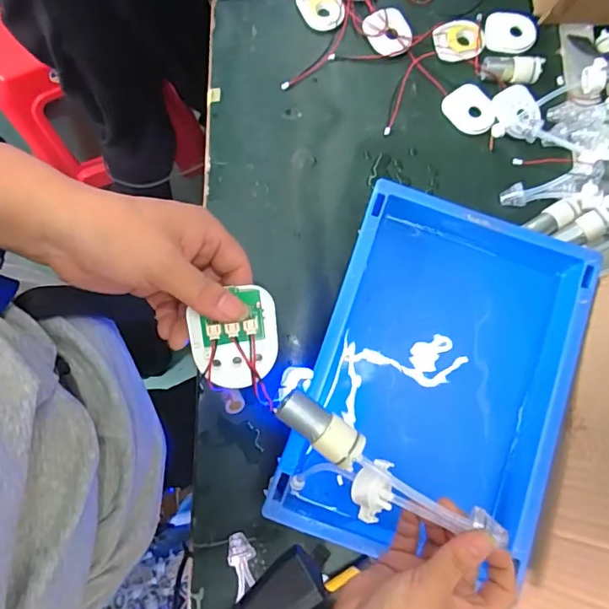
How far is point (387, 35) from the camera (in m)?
0.565
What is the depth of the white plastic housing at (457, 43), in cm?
56.9
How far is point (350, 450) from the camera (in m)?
0.292
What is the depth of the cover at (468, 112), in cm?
55.6
